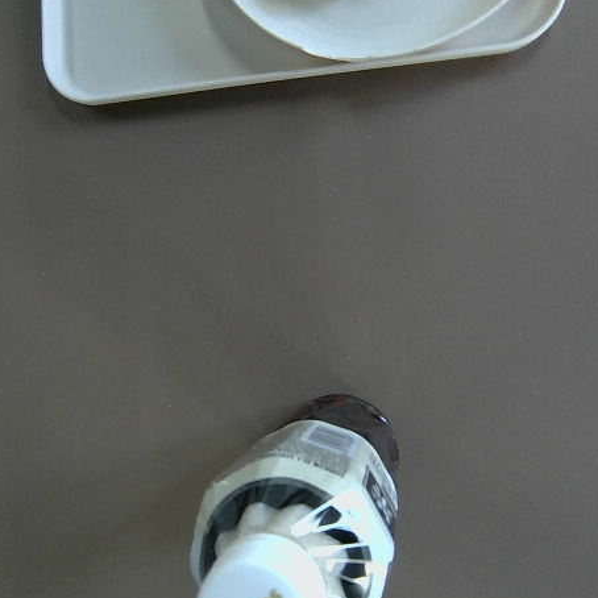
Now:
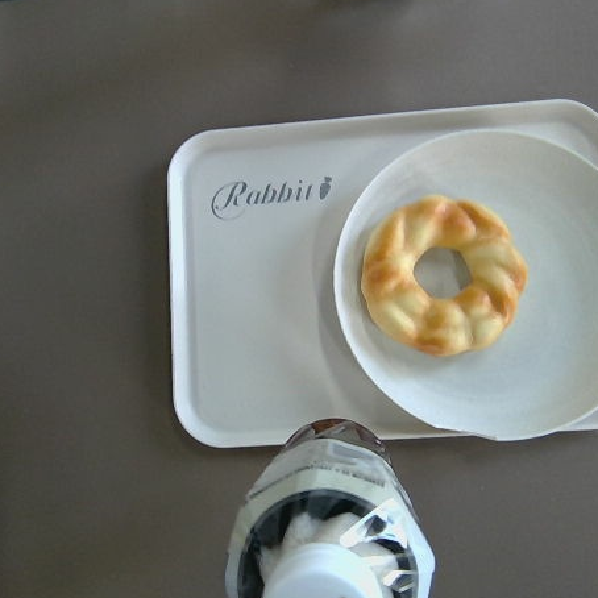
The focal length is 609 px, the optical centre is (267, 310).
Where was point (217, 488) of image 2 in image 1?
[96, 155]
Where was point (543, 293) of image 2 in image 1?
out of view
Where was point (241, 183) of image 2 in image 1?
out of view
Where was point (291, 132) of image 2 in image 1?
out of view
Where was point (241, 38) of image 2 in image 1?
out of view
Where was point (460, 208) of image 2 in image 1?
out of view
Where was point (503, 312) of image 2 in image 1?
out of view
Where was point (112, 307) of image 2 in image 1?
out of view
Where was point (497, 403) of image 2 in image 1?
[388, 36]
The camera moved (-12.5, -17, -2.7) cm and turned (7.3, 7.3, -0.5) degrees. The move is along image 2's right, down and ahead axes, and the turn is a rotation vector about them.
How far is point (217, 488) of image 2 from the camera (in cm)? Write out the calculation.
Match in image 1: (96, 155)
Lens distortion: small
Without the rotation = (96, 155) rotated by (-7.3, -7.3, 0.5) degrees = (15, 229)
Disparity in y = 229 - 488 = -259 px
Pixels from centre = 229 - 310 = -81 px
Depth = (focal length * move down - pixels from centre * move ahead) / disparity = (609 * (-17) - (-81) * (-2.7)) / (-259) = (-10353 - 218.7) / (-259) = -10571.7 / (-259) = 40.8 cm
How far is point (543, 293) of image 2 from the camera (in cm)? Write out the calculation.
Match in image 1: out of view, so can't triangulate
Depth by eye ~ 40.2 cm
